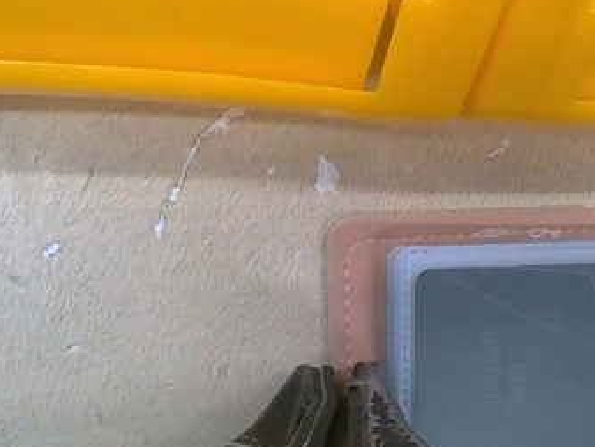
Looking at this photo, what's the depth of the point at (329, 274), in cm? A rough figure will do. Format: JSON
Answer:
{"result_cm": 15}
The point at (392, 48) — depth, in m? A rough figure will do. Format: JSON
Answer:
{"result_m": 0.11}
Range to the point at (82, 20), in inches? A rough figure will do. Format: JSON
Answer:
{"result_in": 4}
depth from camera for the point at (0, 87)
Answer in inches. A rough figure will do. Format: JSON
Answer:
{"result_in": 5}
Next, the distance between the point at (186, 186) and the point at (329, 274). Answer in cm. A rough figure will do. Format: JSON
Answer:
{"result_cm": 3}
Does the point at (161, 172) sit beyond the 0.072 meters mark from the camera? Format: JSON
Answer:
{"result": true}
